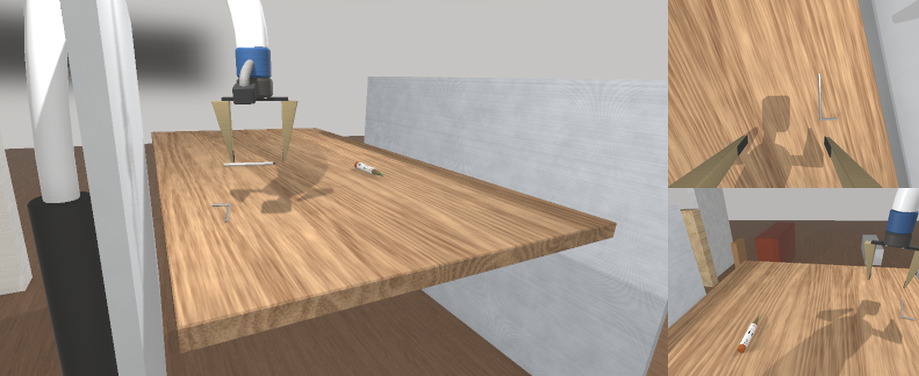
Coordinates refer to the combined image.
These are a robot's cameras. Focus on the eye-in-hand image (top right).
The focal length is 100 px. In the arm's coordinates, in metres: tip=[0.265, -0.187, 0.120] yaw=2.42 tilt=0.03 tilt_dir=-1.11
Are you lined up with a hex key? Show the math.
Hex key: at (820, 102)
Going straight down, the gripper lands at: (791, 113)
Gap right in the picture ~ 0.052 m
Gap up in the picture ~ 0.023 m
Picture right, in the arm's axes = (cos(yaw), sin(yaw)) = (cos(2.42), sin(2.42)) = (-0.751, 0.661)
Picture up, in the arm's axes = (-sin(yaw), cos(yaw)) = (-0.661, -0.751)
Move = gap right * picture right + gap up * picture up = 0.052 * (-0.751, 0.661) + 0.023 * (-0.661, -0.751) = (-0.054, 0.017) m
Goal = tip + move = (0.265, -0.187) + (-0.054, 0.017) = (0.211, -0.170) m
Distance to move = sqrt((-0.054)**2 + 0.017**2) = 0.057 m
Lined up (within 0.02 m)? 0.057 >= 0.02, so no
